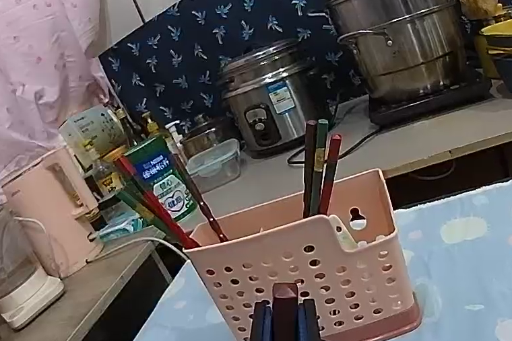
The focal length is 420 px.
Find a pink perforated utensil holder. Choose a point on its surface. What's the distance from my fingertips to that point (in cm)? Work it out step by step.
Where the fingertips would meet: pixel (289, 327), depth ≈ 12.9 cm
Pink perforated utensil holder: pixel (363, 293), depth ≈ 36.2 cm
Ahead = object depth − fingertip depth = 36.2 − 12.9 = 23.3 cm
Right of the fingertips ≈ 6.7 cm
Down from the fingertips ≈ 3.5 cm
Distance = √(ahead² + right² + down²) = √(23.3² + 6.7² + 3.5²) = 24.5 cm
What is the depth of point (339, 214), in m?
0.394
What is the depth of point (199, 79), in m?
1.304
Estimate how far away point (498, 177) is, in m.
0.763
